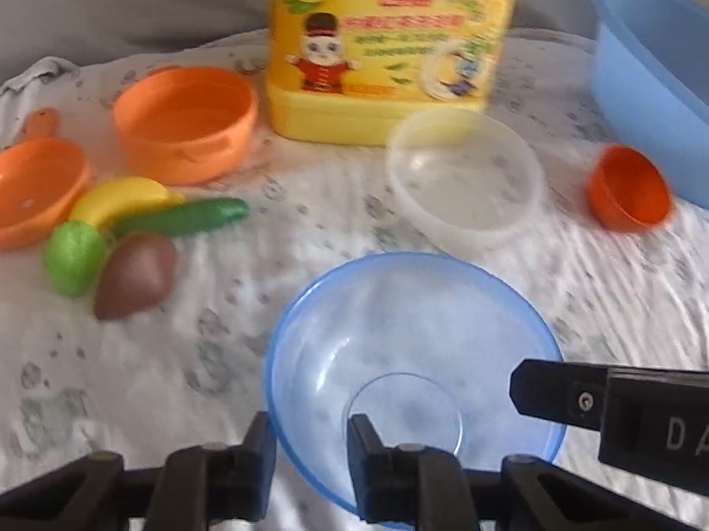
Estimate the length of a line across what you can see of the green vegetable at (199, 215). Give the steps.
Actual span ≈ 7.7 cm
Edge pixels: (115, 235), (248, 205)
Span in pixels = √((248 - 115)² + (235 - 205)²) = 136 px
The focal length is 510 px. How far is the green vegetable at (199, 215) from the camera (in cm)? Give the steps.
Distance from the camera = focal length · actual span / span in pixels = 510 · 7.7 / 136 = 28.9 cm
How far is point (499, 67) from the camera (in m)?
0.378
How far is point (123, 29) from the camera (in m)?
0.393
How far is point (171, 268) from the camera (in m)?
0.260
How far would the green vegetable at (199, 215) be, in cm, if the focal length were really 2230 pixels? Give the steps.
Distance from the camera = focal length · actual span / span in pixels = 2230 · 7.7 / 136 = 126.3 cm
